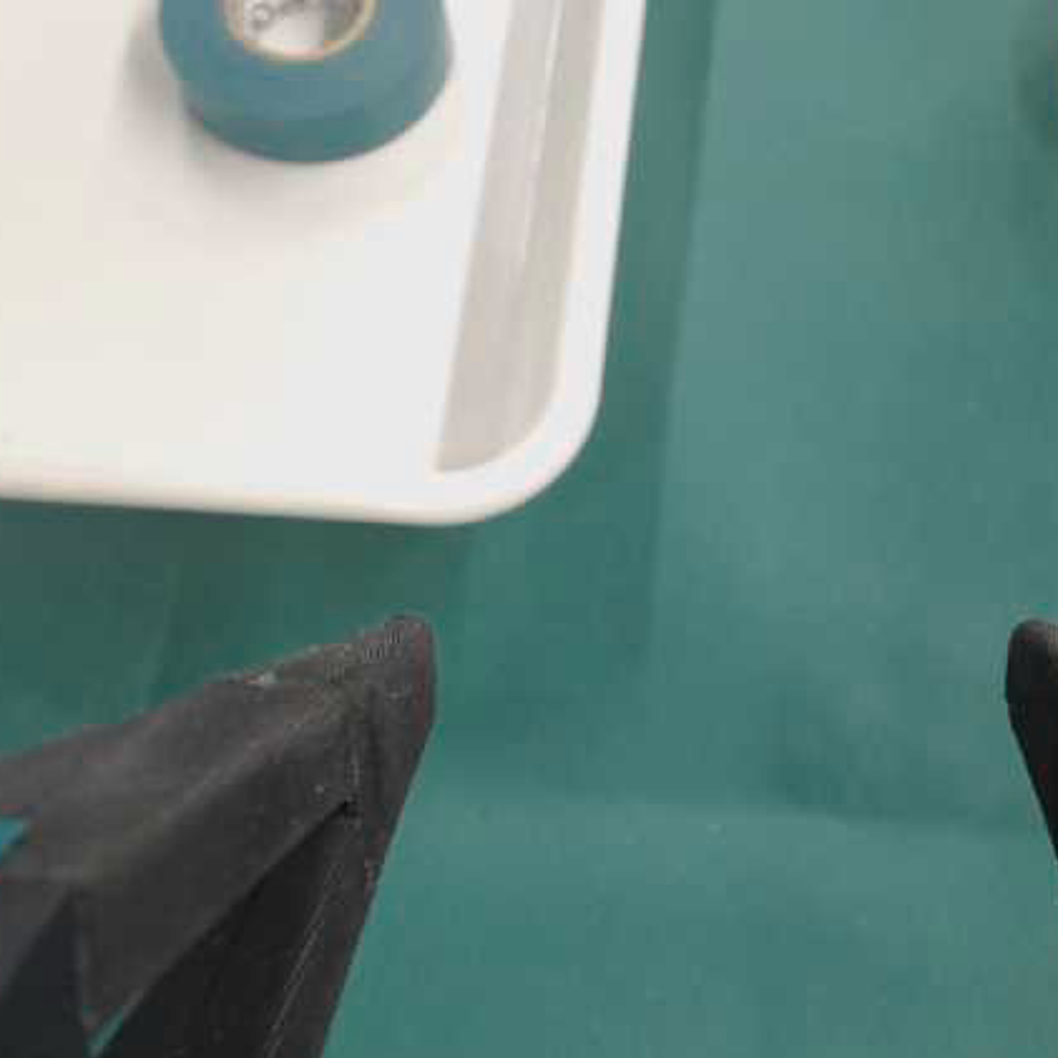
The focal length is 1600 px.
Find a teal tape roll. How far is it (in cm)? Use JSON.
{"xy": [305, 81], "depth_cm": 38.7}
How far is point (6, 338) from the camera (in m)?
0.38
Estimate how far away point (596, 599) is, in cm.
35.8
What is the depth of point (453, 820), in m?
0.34
